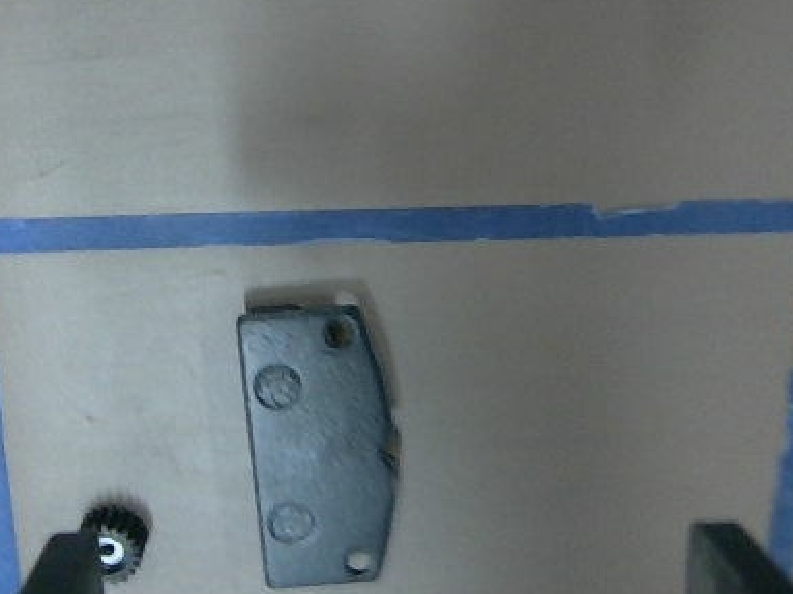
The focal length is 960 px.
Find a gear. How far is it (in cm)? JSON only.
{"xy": [123, 532], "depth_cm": 28.7}
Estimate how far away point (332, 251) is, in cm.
26.8
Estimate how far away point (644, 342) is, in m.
0.273
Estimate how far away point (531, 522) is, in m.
0.291
